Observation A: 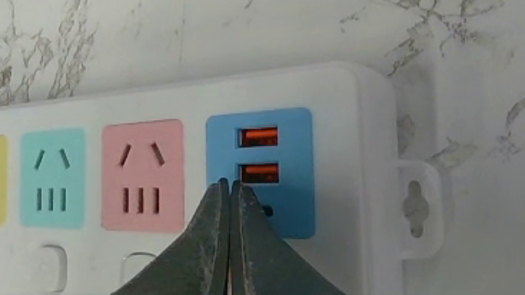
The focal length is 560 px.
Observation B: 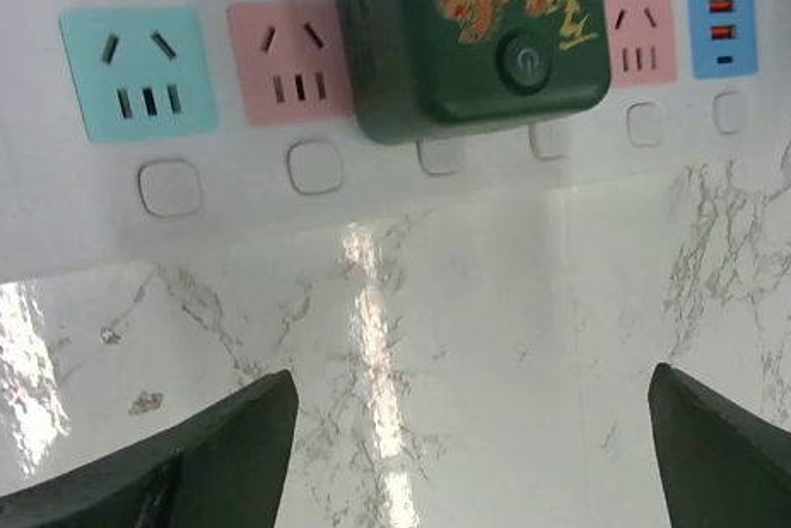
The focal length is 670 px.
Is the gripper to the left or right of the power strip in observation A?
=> right
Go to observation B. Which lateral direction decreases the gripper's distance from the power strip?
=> left
